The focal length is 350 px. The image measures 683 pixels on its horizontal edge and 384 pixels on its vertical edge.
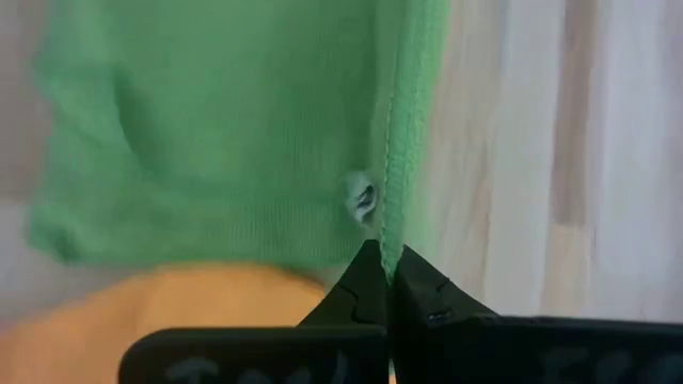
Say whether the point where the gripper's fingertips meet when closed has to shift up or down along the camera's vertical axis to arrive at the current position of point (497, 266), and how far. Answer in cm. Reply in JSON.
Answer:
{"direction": "down", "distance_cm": 2.6}

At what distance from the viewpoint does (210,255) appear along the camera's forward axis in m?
0.17

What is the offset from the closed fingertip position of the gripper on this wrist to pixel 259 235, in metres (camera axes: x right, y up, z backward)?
(-0.051, -0.002, -0.061)

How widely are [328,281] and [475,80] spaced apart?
0.499 ft

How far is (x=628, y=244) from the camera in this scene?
0.24 m

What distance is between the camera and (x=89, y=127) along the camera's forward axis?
0.16 m

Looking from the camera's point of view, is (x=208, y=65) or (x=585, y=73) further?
(x=585, y=73)

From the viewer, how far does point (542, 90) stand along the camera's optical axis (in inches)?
8.96

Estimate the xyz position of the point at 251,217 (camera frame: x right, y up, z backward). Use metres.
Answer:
(-0.045, -0.012, -0.170)

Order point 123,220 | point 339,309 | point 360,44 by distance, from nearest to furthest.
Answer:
point 339,309 → point 123,220 → point 360,44

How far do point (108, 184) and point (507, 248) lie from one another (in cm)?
22.1

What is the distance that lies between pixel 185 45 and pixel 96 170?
0.07 meters

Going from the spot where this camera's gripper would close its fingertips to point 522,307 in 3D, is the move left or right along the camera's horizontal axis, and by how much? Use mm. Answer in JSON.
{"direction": "right", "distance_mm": 101}

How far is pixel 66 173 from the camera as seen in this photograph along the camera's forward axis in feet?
0.50

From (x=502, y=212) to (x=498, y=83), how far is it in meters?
0.08

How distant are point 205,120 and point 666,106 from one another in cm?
32.0

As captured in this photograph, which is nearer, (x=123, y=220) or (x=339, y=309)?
(x=339, y=309)

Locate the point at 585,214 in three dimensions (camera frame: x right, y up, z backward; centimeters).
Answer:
(16.3, -1.5, -23.0)

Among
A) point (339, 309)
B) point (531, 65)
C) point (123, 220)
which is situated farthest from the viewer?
point (531, 65)

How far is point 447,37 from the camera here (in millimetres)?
213

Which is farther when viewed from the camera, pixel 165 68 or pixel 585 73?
pixel 585 73

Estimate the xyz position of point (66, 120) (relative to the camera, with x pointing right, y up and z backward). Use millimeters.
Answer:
(-125, 33, -155)

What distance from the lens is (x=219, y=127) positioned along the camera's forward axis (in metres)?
0.17

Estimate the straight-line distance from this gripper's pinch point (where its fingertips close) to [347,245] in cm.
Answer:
6.5

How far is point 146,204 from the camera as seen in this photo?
0.526 ft

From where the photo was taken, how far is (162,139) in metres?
0.16

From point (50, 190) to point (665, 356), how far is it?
0.20 meters
